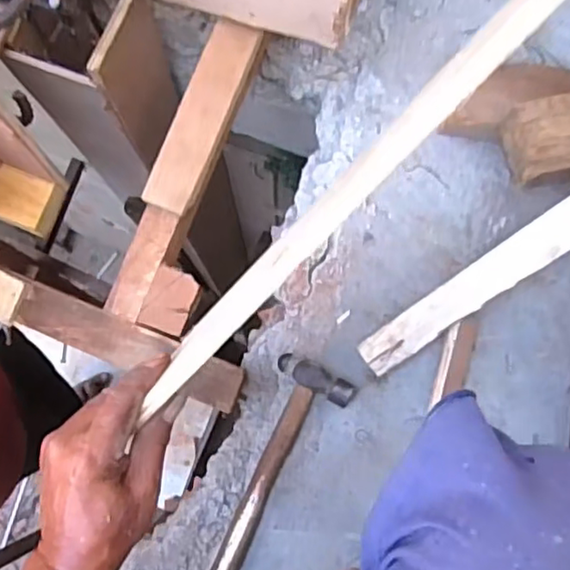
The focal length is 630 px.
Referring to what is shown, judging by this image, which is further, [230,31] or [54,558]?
[230,31]

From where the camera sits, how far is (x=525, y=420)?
640 millimetres

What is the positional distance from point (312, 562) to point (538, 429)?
255 mm

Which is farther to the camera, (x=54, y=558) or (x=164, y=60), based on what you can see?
(x=164, y=60)

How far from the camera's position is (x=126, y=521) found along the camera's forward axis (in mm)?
382

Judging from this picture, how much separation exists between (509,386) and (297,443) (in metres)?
0.215

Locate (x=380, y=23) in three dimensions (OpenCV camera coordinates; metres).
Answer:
(0.099, -0.283, 0.719)

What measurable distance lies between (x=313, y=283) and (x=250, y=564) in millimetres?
293

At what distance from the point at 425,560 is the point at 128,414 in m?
0.191

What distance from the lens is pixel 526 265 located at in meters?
0.594

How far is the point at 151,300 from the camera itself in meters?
0.630

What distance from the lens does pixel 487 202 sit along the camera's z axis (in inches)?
26.64

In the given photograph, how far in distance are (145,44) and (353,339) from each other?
0.418m

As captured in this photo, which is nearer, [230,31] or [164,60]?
[230,31]

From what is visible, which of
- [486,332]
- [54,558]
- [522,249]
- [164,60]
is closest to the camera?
[54,558]

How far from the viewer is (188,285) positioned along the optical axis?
63.1 cm

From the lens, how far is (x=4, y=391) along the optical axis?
971 mm

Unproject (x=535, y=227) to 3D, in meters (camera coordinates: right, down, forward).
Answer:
(0.216, -0.049, 0.591)

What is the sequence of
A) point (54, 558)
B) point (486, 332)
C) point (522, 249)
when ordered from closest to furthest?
point (54, 558) < point (522, 249) < point (486, 332)

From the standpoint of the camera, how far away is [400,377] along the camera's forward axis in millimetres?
647

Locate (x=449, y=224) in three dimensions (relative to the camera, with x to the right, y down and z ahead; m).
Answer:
(0.163, -0.060, 0.671)

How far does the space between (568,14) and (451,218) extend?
0.240m

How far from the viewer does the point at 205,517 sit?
65.3 cm
